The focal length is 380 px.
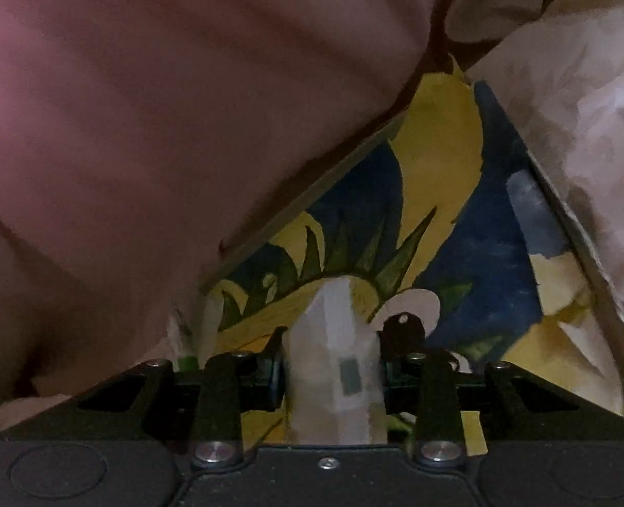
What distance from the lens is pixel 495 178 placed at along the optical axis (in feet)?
0.65

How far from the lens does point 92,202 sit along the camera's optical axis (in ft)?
1.73

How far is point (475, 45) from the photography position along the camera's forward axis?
0.30m

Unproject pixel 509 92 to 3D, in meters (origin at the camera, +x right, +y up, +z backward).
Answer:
(0.139, 0.114, -0.229)

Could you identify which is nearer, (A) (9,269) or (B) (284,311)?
(B) (284,311)

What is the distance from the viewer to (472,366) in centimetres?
17.7

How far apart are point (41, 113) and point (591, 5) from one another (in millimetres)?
645

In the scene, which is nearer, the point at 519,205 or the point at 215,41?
the point at 519,205

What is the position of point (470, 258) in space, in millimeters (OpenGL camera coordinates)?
(92, -3, -211)

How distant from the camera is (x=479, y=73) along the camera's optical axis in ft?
0.88

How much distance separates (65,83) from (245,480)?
555 mm

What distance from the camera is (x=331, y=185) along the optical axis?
33.6 cm

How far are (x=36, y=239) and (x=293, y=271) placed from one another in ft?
1.62

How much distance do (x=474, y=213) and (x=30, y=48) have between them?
22.68 inches

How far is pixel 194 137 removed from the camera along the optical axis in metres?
0.46

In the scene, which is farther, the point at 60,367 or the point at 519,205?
the point at 60,367

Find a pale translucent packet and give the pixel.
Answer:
(334, 345)

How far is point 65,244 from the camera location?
0.56 metres
